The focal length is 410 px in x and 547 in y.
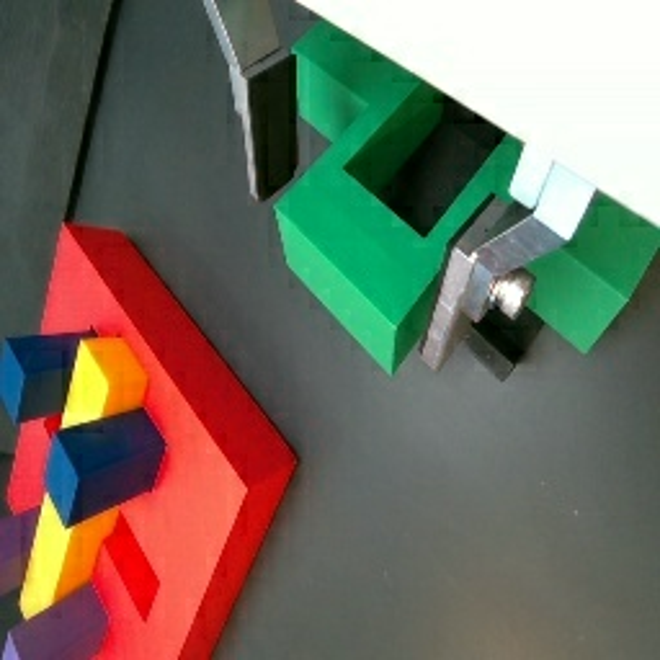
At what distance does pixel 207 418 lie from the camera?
249 mm

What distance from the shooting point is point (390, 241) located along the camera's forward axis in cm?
14.7

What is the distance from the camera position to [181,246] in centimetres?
32.6

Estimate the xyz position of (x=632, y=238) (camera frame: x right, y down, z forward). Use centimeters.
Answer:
(10.6, -2.4, 13.6)

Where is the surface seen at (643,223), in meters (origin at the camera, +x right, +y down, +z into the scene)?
(0.111, -0.029, 0.138)

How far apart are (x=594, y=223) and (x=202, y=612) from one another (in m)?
0.270

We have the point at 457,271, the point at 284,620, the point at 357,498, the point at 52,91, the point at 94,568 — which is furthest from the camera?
the point at 52,91

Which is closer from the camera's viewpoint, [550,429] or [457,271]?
[457,271]

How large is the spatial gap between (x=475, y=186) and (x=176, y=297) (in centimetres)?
25.3

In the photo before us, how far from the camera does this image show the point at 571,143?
0.063 m

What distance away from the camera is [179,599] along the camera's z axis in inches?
10.28

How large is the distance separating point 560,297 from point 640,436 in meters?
0.073

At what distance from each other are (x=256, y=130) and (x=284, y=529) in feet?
0.670

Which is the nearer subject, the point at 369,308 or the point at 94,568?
the point at 369,308

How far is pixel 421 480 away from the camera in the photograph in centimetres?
22.9

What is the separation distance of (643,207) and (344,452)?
209 millimetres

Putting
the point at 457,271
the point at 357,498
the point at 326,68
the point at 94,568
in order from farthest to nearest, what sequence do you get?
1. the point at 94,568
2. the point at 357,498
3. the point at 326,68
4. the point at 457,271

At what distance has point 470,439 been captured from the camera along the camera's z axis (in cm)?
21.4

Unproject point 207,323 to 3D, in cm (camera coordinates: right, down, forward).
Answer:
(-8.9, -0.5, 31.3)

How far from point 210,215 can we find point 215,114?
0.056 m

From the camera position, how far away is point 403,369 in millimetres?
232

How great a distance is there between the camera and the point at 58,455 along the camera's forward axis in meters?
0.226

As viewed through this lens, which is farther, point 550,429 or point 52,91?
point 52,91
